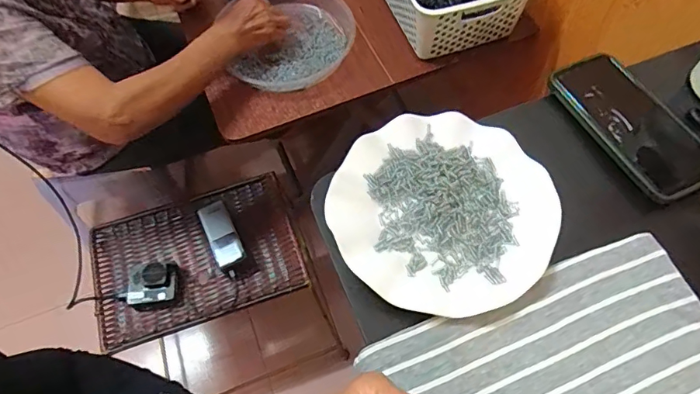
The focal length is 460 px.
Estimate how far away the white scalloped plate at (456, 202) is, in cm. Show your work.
Edge pixels: (325, 214), (561, 214)
Physical size ≈ 20.1 cm
Size in pixels = 561 − 325 = 236 px
Depth = focal length × physical size ÷ size in pixels = 460 × 20.1 ÷ 236 = 39.2 cm
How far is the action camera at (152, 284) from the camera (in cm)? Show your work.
Edge pixels: (128, 284), (178, 284)
Physical size ≈ 8.8 cm
Size in pixels = 178 − 128 = 50 px
Depth = focal length × physical size ÷ size in pixels = 460 × 8.8 ÷ 50 = 81.0 cm
